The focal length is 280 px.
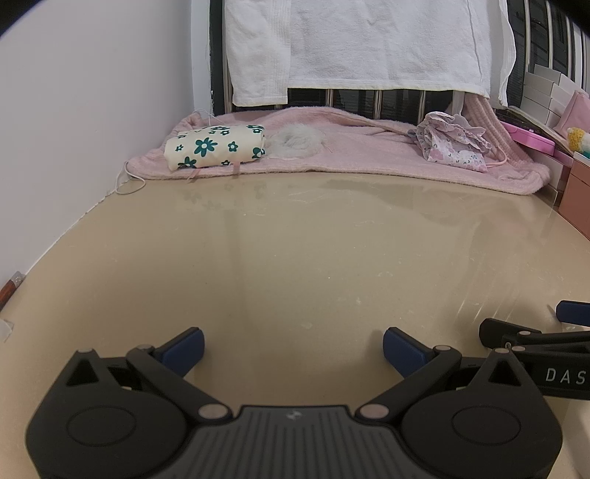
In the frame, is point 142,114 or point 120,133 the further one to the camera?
point 142,114

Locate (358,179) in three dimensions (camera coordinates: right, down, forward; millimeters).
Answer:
(93, -127, 382)

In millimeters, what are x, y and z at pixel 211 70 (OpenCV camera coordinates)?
(-245, -574, 624)

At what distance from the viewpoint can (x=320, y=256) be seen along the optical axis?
0.232 metres

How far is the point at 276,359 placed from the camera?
0.152m

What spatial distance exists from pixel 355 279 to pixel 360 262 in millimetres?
24

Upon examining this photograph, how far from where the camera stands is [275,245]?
244 millimetres

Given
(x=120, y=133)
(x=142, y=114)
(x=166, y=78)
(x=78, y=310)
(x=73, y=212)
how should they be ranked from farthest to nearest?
(x=166, y=78) > (x=142, y=114) > (x=120, y=133) > (x=73, y=212) > (x=78, y=310)

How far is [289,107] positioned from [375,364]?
23.95 inches

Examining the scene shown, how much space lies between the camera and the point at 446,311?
0.178 metres

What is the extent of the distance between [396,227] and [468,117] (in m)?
0.543

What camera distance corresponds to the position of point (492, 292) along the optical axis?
193mm

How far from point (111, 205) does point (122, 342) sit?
27.7 cm

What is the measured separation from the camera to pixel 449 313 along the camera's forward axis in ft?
0.580

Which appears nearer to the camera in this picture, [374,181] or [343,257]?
[343,257]

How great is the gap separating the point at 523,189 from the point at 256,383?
1.985 feet

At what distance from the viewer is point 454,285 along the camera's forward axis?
0.201m

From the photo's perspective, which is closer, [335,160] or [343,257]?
[343,257]

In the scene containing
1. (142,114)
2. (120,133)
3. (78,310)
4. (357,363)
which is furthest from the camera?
(142,114)

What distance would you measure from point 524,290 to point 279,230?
25.0cm

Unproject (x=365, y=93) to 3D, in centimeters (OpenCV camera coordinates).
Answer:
(18.7, -46.3, 60.8)

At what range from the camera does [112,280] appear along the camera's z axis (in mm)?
203

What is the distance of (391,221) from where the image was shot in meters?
0.285
